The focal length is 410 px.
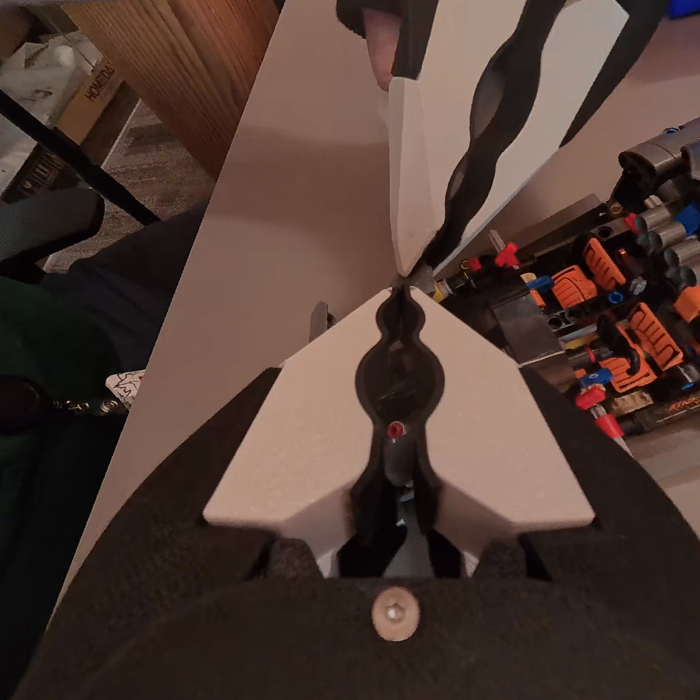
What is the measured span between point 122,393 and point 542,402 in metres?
0.281

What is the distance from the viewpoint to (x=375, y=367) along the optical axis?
10.1 cm

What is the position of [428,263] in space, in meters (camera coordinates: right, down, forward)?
(0.031, -0.033, 0.150)

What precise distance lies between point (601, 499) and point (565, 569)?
1.4cm

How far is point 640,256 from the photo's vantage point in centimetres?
14.8

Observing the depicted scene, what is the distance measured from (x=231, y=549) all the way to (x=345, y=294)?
0.586 feet

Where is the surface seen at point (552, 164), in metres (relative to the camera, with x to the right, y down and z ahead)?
(0.115, -0.105, 0.211)

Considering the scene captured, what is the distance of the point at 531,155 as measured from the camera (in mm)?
128

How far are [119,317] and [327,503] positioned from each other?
36.1 centimetres

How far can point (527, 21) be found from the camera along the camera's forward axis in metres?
0.113

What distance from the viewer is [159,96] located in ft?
1.923

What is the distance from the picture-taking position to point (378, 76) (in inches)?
5.15

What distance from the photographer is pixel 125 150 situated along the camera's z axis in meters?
1.863

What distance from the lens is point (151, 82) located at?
0.570 metres

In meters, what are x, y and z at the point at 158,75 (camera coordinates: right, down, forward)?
(-0.243, -0.362, 0.557)

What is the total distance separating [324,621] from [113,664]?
23 millimetres

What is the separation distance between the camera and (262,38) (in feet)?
1.848

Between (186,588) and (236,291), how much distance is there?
21.9 cm
